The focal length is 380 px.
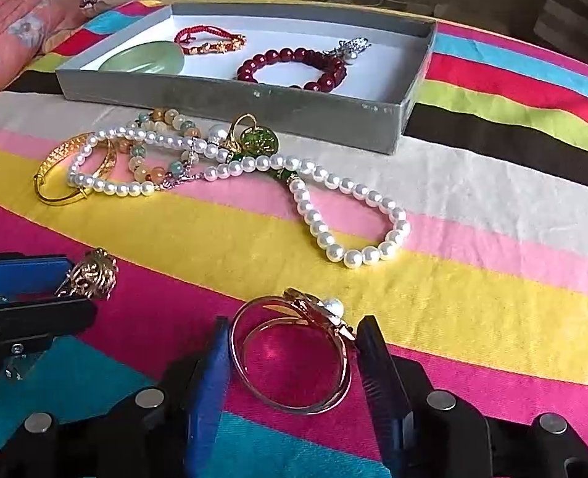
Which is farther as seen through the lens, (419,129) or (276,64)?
(276,64)

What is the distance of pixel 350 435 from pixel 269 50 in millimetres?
269

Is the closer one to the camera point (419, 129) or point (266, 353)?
point (266, 353)

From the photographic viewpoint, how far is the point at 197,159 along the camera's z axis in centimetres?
20.0

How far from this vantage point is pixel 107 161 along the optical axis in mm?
203

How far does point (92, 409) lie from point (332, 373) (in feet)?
0.299

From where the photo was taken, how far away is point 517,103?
0.241 meters

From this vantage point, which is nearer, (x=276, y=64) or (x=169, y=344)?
(x=169, y=344)

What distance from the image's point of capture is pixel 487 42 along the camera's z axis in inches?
12.81

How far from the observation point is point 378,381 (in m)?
0.091

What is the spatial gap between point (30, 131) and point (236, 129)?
194mm

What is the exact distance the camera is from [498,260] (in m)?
0.152

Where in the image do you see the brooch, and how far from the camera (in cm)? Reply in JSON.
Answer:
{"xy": [95, 268], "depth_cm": 15.0}

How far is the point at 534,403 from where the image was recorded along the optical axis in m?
0.110

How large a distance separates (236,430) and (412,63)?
28.2 centimetres

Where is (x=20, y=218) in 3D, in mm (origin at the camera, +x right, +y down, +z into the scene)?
(-167, -12, 189)

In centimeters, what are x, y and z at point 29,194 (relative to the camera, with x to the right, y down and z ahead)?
(-17.1, -2.8, 20.2)

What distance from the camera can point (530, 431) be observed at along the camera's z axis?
64 mm
